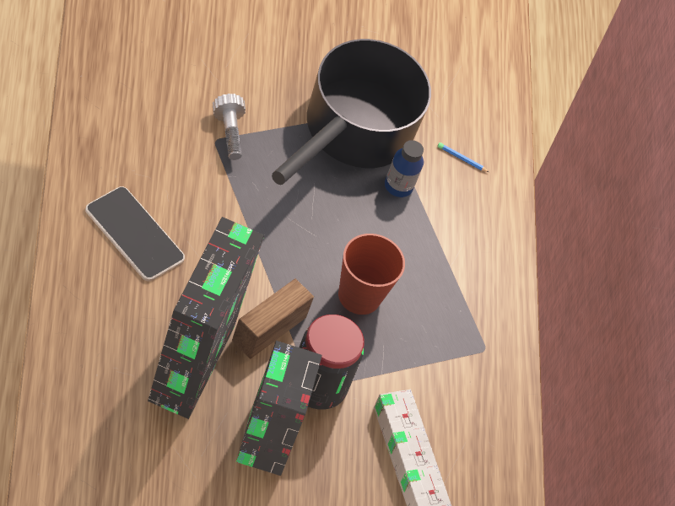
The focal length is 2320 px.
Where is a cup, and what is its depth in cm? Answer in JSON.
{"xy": [369, 272], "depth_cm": 328.9}
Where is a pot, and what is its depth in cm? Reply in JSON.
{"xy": [362, 106], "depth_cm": 347.4}
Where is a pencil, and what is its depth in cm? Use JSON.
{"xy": [461, 157], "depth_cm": 345.7}
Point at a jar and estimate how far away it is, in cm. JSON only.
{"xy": [335, 359], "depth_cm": 307.2}
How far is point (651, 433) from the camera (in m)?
3.442
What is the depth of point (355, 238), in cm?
322.4
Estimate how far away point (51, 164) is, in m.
3.302
